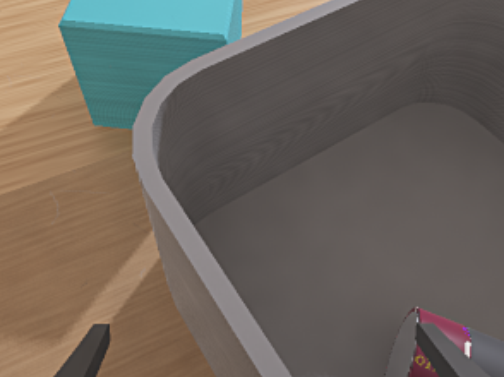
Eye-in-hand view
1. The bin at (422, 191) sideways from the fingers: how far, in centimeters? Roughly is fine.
It's 7 cm right.
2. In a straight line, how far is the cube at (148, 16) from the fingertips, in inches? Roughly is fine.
4 in from the fingertips.
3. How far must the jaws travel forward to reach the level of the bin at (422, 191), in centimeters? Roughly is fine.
The bin at (422, 191): 7 cm.
